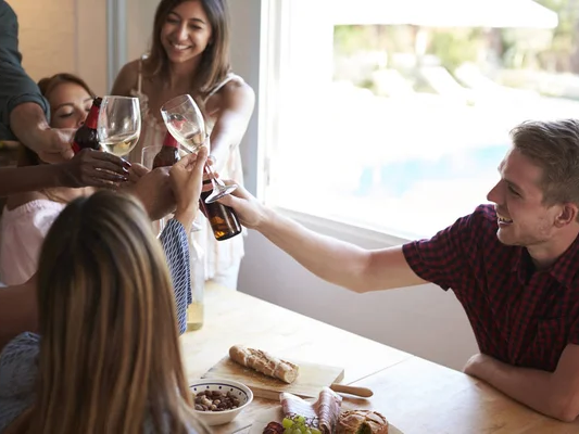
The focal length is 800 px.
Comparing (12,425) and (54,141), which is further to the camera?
(54,141)

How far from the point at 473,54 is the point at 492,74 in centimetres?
10

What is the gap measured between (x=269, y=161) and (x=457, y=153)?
32.5 inches

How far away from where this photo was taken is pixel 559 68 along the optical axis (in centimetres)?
258

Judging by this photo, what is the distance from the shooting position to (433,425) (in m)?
1.49

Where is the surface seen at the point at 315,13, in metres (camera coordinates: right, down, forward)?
(0.11, -0.83, 3.25)

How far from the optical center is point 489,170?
9.16 ft

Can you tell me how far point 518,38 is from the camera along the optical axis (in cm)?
266

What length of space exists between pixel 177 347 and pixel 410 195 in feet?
7.01

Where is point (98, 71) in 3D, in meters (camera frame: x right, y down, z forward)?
(-0.93, -0.71, 3.88)

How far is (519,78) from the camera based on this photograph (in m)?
2.69

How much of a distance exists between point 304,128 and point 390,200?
519 mm

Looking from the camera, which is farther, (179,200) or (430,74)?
(430,74)

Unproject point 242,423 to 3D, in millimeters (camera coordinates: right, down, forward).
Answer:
(-86, 379, 1460)

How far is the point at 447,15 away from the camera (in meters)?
2.82

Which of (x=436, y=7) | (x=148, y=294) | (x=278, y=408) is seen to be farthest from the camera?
(x=436, y=7)

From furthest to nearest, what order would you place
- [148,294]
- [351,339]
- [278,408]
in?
[351,339] > [278,408] > [148,294]

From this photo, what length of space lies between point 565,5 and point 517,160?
1.00 m

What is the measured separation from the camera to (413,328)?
2.92 metres

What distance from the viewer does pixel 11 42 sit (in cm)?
252

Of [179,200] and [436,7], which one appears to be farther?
[436,7]

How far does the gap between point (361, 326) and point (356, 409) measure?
1601 mm

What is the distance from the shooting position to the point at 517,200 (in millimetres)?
1767
